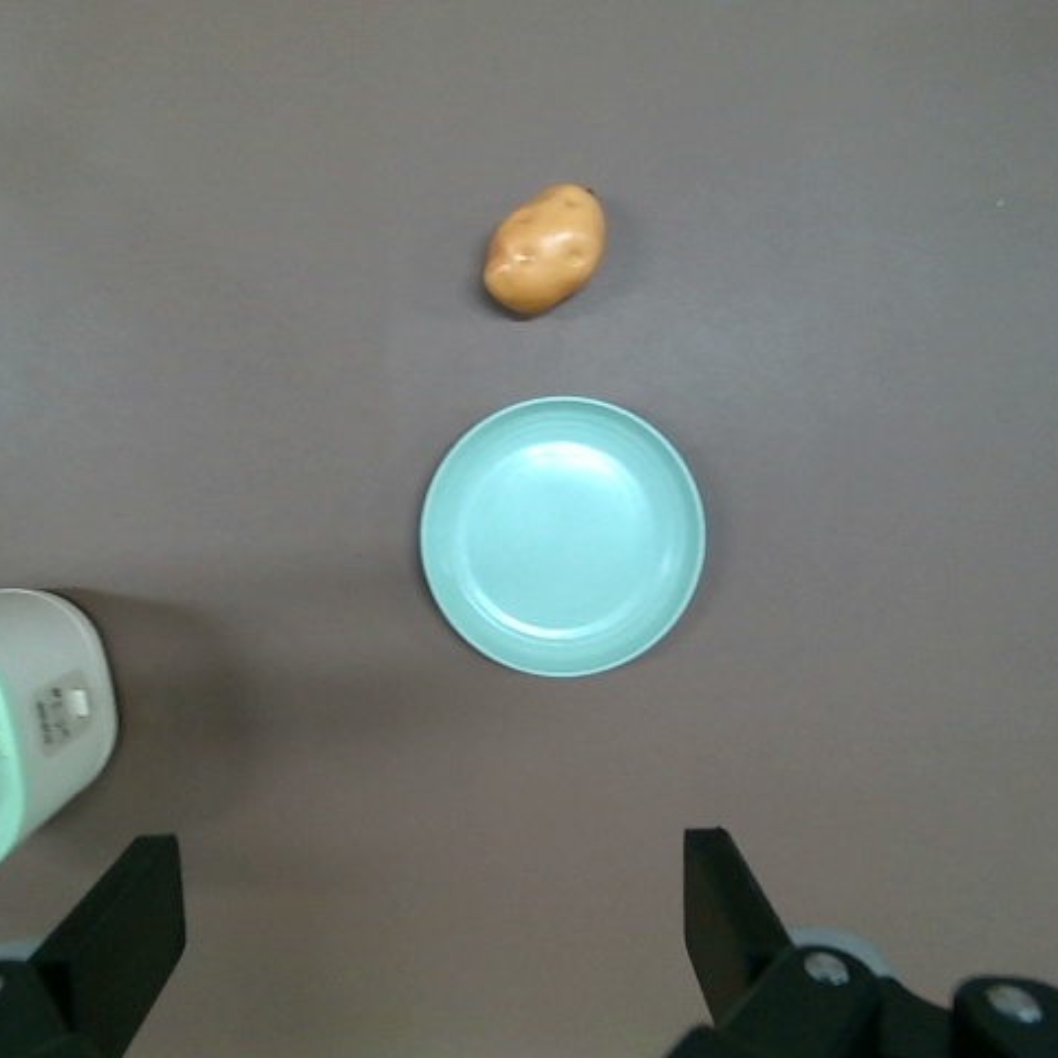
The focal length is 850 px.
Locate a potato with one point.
<545, 247>
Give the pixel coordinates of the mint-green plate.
<563, 536>
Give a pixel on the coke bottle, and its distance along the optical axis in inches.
Coke bottle not visible
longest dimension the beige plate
No beige plate in this image
